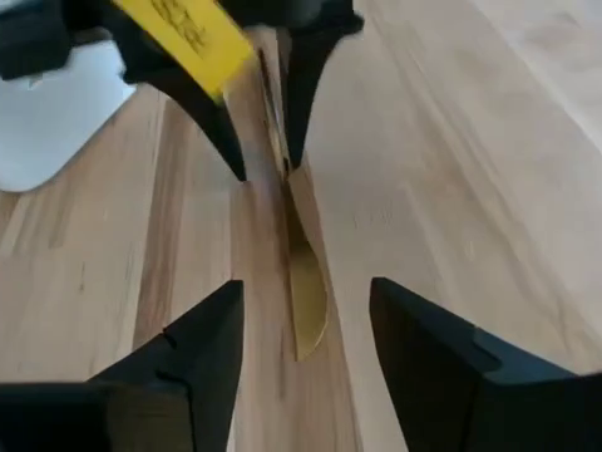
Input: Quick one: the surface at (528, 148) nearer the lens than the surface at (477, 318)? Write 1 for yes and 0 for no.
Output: 0
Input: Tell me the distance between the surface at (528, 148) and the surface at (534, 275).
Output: 72 mm
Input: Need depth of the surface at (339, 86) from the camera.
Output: 258 mm
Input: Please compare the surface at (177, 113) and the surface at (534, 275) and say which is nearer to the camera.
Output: the surface at (534, 275)
